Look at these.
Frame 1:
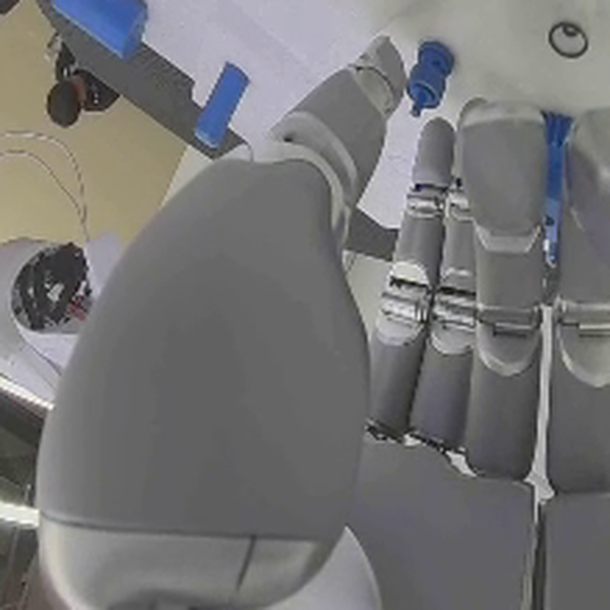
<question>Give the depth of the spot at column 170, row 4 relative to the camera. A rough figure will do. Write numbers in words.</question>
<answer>one hundred eighty-two millimetres</answer>
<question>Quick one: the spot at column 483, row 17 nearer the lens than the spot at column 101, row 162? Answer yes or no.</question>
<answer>yes</answer>
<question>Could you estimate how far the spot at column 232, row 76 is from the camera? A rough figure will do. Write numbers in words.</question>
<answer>one hundred eighty-two millimetres</answer>
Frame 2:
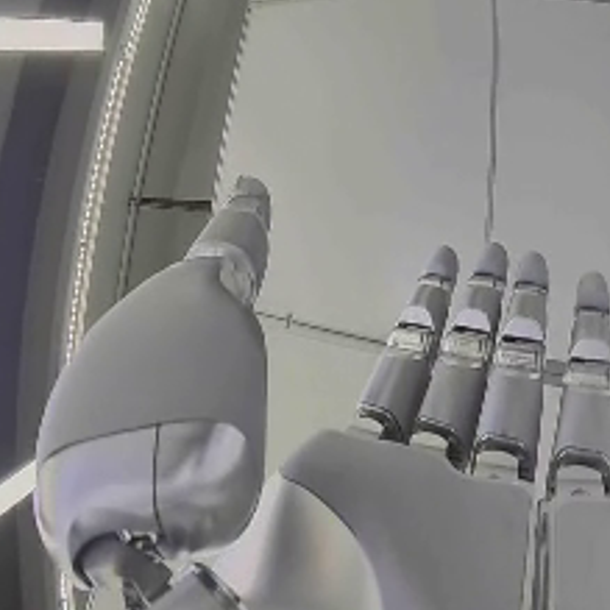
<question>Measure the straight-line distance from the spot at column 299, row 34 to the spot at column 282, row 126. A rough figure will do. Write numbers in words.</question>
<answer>two hundred seventy-nine millimetres</answer>
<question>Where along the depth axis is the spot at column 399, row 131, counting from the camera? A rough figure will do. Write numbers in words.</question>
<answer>nine hundred ninety-two millimetres</answer>
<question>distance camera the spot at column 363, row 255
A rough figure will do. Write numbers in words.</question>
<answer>one thousand thirty-eight millimetres</answer>
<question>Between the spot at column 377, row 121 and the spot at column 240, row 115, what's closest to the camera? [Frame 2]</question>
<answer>the spot at column 377, row 121</answer>
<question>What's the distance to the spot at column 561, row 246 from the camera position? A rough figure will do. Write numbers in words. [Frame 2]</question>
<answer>eight hundred twenty-eight millimetres</answer>
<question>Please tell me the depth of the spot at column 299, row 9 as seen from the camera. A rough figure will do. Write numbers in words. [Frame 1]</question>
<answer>one hundred twenty-nine millimetres</answer>
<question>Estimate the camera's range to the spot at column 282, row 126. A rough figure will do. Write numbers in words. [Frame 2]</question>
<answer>one thousand one hundred sixty millimetres</answer>
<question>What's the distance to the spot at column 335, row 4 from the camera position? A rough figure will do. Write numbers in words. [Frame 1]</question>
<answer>one hundred fifteen millimetres</answer>
